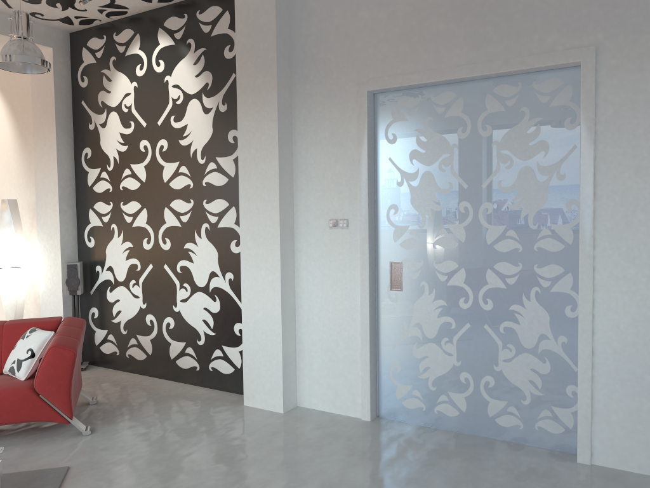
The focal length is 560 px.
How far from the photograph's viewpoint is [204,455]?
3.70m

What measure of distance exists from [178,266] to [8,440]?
1.93m

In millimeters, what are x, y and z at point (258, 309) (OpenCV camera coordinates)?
(-540, 525, 4540)

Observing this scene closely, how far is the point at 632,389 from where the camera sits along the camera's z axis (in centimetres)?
336

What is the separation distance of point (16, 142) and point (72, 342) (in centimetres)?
347

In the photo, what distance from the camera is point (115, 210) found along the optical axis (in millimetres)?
5667

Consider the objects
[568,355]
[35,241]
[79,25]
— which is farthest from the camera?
[35,241]

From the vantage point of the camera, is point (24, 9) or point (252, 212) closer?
point (252, 212)

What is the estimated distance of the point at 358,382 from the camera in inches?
170

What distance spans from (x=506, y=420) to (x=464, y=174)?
1712mm

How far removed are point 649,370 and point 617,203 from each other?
1.00 m

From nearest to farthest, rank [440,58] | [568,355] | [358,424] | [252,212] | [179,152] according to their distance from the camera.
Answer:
[568,355] → [440,58] → [358,424] → [252,212] → [179,152]

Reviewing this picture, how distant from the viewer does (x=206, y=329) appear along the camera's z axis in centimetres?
511

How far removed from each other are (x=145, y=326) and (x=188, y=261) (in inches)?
34.9

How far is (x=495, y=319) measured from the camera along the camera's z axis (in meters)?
3.85

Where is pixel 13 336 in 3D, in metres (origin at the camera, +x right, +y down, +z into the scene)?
(-2.48, 0.73, 4.48)

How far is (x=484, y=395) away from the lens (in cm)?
392

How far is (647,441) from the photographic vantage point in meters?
3.33

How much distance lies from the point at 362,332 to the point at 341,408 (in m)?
0.65

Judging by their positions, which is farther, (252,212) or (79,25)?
(79,25)

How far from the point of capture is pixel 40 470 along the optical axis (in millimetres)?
3501

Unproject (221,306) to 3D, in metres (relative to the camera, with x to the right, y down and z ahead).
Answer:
(-0.92, 0.56, 5.01)

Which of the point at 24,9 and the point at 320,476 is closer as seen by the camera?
the point at 320,476
